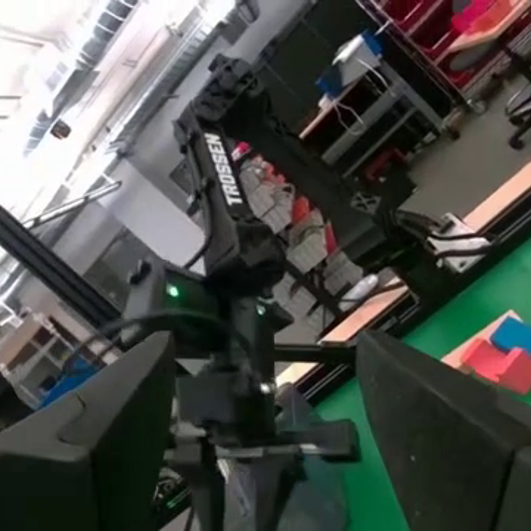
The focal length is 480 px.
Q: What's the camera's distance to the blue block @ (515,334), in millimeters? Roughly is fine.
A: Looks like 434 millimetres.
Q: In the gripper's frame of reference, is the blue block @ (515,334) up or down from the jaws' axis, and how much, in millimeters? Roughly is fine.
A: Move 152 millimetres down.
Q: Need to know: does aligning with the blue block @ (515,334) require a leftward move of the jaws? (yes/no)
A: no
